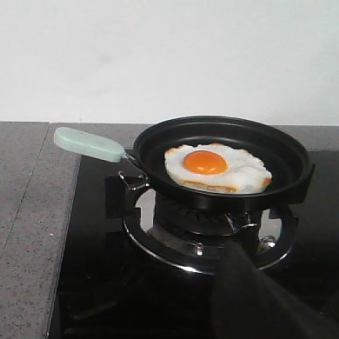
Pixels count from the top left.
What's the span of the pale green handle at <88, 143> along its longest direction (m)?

0.067 m

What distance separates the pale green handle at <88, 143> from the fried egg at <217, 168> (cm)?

12.8 cm

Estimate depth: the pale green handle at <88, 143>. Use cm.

37.3 cm

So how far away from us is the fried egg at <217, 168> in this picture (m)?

0.411 m

